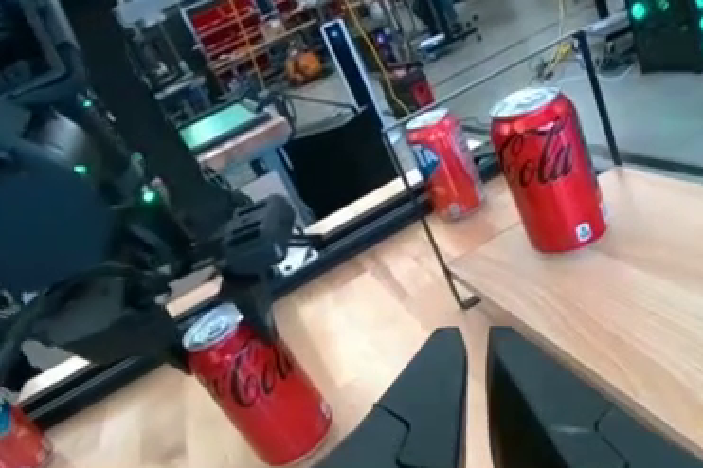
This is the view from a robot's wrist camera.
distance, fingertips to the silver lid seen at column 527, row 99: 38.2 cm
distance, fingertips to the red can seen at column 540, row 146: 36.3 cm
